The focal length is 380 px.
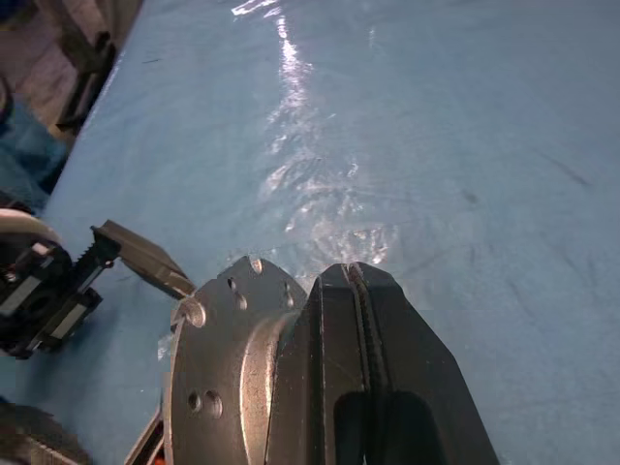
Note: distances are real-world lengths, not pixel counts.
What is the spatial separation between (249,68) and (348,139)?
154 millimetres

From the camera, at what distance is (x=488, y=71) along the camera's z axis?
12.17 inches

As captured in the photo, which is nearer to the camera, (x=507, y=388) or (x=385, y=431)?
(x=385, y=431)

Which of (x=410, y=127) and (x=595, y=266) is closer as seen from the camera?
(x=595, y=266)

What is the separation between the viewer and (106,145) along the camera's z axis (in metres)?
0.345

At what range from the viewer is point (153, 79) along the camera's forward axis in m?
0.402

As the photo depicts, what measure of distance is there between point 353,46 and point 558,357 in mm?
312

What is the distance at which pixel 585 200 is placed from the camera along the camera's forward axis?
0.733 feet

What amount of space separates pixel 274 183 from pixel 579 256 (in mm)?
190

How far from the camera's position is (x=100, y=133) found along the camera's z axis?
36.1 cm

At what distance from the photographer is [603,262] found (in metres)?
0.199

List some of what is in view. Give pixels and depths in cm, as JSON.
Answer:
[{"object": "round silver-grey lid", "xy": [218, 373], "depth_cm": 9.5}]

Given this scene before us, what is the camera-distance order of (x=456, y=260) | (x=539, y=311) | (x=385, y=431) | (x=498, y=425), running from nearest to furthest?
(x=385, y=431) → (x=498, y=425) → (x=539, y=311) → (x=456, y=260)

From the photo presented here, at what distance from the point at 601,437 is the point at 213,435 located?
16.2cm

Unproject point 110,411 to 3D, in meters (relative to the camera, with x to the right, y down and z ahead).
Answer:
(-0.104, 0.095, 0.199)

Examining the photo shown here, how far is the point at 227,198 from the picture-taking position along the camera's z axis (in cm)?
27.4

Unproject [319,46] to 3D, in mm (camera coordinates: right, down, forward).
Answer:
(12, -184, 377)

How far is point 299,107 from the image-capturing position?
12.74 inches
